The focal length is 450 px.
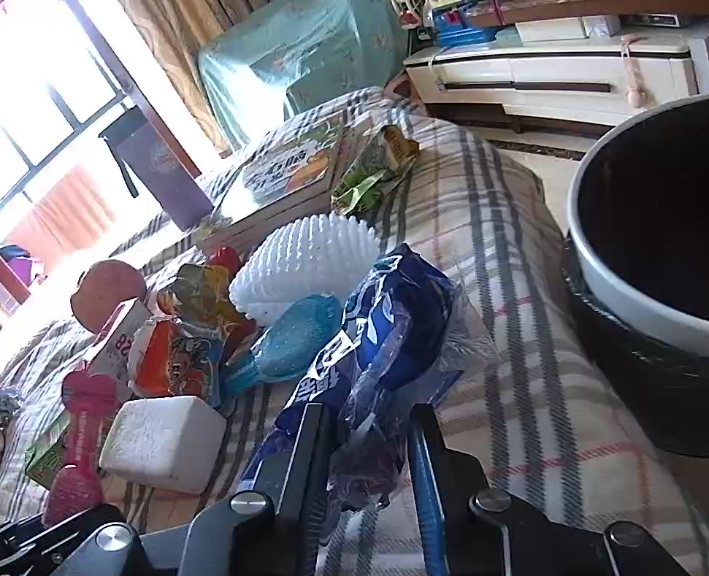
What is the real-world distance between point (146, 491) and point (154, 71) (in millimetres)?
2587

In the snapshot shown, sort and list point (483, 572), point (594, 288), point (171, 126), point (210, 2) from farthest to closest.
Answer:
point (171, 126)
point (210, 2)
point (594, 288)
point (483, 572)

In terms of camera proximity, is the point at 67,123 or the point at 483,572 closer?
the point at 483,572

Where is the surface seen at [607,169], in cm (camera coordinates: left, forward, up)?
(-14.6, 22.6, 7.0)

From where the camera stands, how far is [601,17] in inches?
34.41

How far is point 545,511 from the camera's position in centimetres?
12.8

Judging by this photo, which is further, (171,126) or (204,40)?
(171,126)

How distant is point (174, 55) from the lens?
2.100m

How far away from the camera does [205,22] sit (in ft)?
7.029

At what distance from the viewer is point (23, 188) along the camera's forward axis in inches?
123.33

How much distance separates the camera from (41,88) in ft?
9.571

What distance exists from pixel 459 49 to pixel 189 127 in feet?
5.480

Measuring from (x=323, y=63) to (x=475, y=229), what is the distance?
1.619m

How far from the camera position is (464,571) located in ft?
0.198

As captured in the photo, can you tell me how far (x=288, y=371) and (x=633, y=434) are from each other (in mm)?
166

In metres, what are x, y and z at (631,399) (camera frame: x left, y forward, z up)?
(-0.115, 0.157, -0.046)

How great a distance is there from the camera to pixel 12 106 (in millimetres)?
2825

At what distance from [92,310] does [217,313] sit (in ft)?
0.831

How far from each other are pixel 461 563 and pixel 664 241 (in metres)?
0.269

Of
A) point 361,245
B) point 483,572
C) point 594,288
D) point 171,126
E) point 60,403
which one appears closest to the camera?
point 483,572

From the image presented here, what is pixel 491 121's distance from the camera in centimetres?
153.6

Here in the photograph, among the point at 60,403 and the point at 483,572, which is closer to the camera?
the point at 483,572

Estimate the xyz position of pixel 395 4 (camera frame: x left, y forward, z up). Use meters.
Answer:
(-0.155, 1.519, 1.125)
